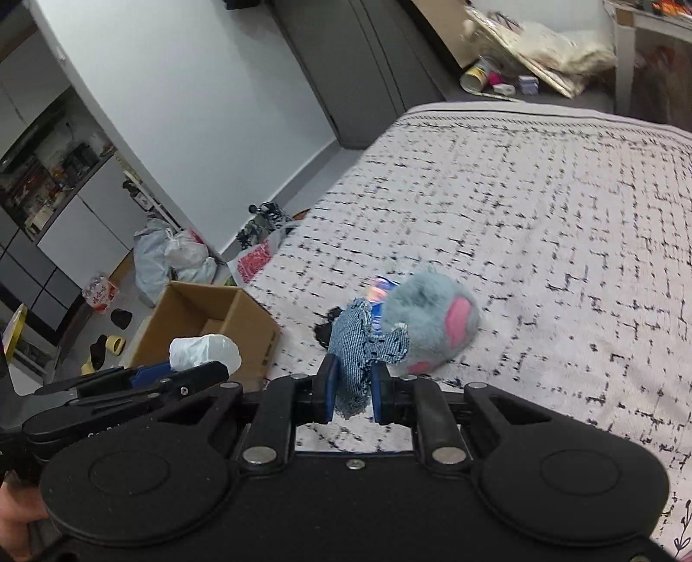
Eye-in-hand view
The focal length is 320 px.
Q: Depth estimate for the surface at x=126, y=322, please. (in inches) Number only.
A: 60.8
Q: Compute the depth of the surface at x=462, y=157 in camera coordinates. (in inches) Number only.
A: 19.3
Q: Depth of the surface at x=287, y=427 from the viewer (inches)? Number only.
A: 2.7
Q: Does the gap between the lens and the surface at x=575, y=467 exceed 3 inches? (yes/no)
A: No.
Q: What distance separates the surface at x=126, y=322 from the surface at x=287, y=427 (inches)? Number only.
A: 78.4
